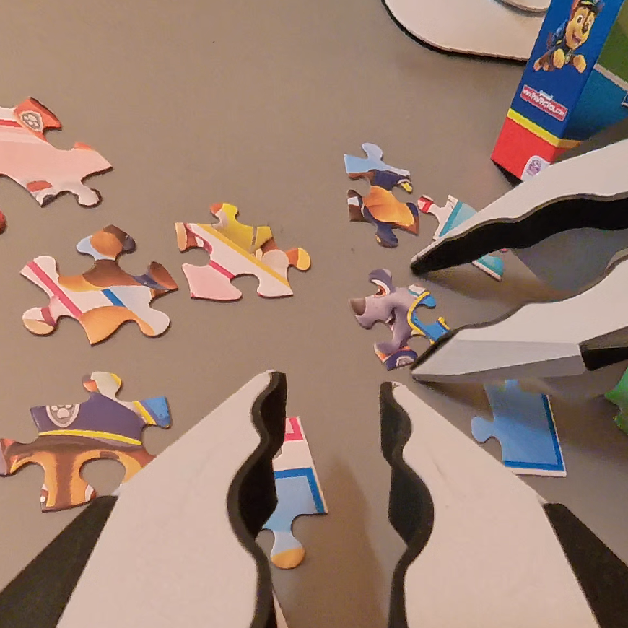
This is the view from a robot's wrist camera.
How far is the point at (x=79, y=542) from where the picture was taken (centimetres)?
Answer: 8.3 cm
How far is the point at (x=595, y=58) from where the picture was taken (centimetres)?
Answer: 27.4 cm
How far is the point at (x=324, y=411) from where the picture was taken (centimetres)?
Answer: 20.6 cm
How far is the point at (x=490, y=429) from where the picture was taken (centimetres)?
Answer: 22.5 cm
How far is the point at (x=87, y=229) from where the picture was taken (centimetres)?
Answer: 21.9 cm
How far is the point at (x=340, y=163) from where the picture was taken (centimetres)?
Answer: 28.5 cm
